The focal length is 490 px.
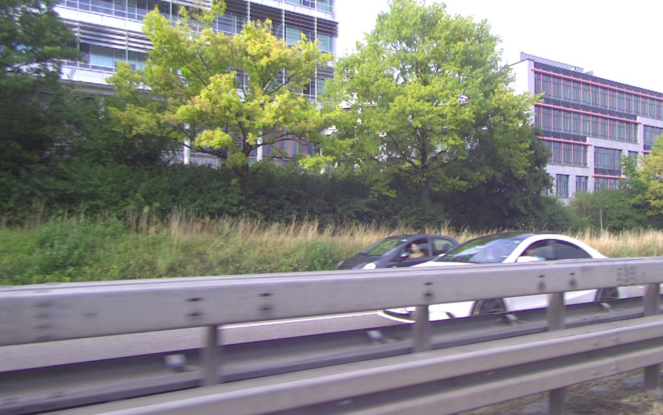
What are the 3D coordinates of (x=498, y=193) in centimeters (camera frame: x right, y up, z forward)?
(1090, 88, 3139)

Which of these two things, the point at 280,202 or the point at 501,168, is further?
the point at 501,168

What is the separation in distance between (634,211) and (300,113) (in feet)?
115

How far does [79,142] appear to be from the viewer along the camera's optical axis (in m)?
22.8

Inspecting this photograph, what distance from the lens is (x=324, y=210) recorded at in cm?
2353

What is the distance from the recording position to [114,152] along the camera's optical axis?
949 inches

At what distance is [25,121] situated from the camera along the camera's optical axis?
18658 mm

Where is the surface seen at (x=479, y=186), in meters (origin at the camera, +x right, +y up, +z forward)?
(11.20, 1.47, 36.43)

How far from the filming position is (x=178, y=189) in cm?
2125

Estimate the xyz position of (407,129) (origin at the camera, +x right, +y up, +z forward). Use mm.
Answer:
(3666, 3625, 23434)

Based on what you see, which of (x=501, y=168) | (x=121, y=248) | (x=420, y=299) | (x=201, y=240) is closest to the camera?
(x=420, y=299)

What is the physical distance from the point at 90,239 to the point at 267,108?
8.17 m

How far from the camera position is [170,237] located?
1578 cm

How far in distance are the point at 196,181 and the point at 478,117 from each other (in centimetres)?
1483

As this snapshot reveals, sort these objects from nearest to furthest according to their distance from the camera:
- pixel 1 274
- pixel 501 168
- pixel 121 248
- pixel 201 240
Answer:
pixel 1 274, pixel 121 248, pixel 201 240, pixel 501 168

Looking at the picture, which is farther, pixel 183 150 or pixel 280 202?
pixel 183 150

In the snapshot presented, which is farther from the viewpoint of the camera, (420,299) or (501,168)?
(501,168)

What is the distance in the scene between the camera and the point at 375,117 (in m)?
22.8

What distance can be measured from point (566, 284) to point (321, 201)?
826 inches

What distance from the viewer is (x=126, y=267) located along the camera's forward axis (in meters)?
13.8

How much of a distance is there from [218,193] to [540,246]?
49.8 ft

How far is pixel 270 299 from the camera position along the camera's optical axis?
10.6 m

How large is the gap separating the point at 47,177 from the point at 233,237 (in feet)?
31.8
